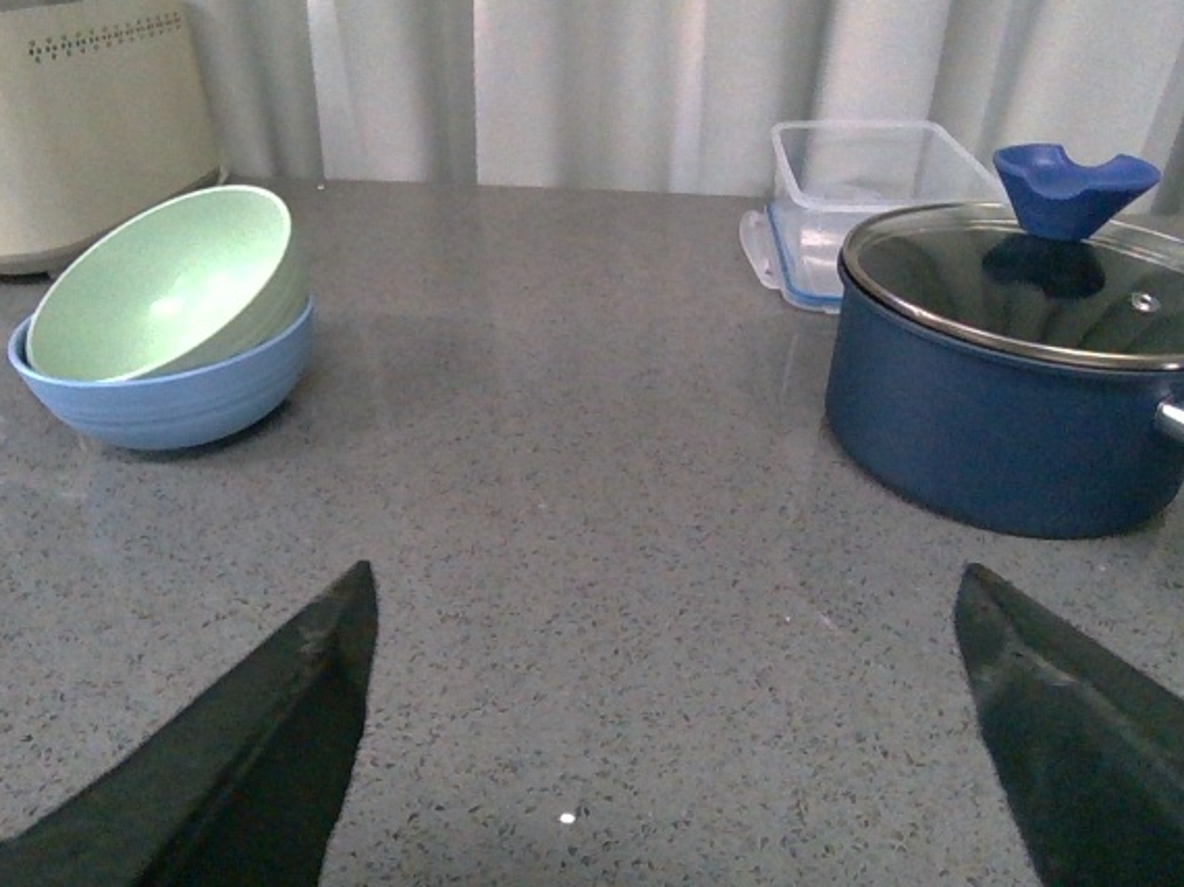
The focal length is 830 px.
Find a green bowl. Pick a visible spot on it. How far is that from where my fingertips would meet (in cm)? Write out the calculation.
Where the fingertips would meet: pixel (647, 584), depth ≈ 10.0 cm
Green bowl: pixel (196, 283), depth ≈ 44.2 cm
Ahead = object depth - fingertip depth = 44.2 - 10.0 = 34.2 cm
Right of the fingertips ≈ -21.5 cm
Down from the fingertips ≈ -8.4 cm
Total distance = √(ahead² + right² + down²) = √(34.2² + (-21.5)² + (-8.4)²) = 41.3 cm
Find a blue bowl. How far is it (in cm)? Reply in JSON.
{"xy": [204, 404], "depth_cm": 35.9}
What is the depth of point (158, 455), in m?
0.390
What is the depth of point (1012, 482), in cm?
32.7
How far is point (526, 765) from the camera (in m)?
0.251
